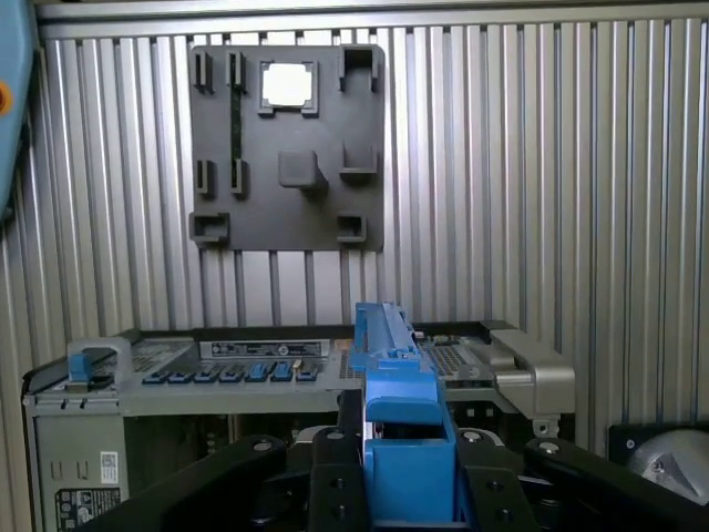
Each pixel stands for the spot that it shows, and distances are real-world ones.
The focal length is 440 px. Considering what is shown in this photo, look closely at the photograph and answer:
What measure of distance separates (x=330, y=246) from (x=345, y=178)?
7.5 cm

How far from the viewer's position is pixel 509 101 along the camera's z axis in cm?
48.7

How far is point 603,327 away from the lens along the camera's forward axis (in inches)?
19.61

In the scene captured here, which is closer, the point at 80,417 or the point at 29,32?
the point at 80,417

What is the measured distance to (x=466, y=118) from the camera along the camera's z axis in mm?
487

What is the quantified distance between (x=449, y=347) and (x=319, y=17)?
37.9 centimetres

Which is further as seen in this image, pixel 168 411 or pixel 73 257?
pixel 73 257

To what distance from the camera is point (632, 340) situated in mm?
499

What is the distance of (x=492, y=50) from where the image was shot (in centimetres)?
48.6

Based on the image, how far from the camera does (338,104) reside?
0.471m

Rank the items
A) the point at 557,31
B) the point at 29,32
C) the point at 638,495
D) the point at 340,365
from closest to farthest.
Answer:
the point at 638,495
the point at 340,365
the point at 29,32
the point at 557,31

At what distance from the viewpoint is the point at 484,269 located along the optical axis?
1.620 ft

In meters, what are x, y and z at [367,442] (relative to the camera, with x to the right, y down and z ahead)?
(0.003, 0.043, 0.111)

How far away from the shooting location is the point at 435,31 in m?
0.484

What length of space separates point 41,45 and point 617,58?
63.4cm

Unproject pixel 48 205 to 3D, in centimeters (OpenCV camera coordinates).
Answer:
(-33.7, -7.3, 47.8)

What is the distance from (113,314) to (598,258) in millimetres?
548

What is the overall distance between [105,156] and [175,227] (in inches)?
4.28

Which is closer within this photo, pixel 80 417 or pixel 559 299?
pixel 80 417

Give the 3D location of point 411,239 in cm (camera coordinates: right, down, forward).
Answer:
(6.4, -3.6, 49.2)

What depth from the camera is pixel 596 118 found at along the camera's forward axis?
1.594ft

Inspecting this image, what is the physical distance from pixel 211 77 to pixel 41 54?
0.627 feet

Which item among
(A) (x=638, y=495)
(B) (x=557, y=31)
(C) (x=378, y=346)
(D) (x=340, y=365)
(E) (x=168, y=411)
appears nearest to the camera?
(A) (x=638, y=495)
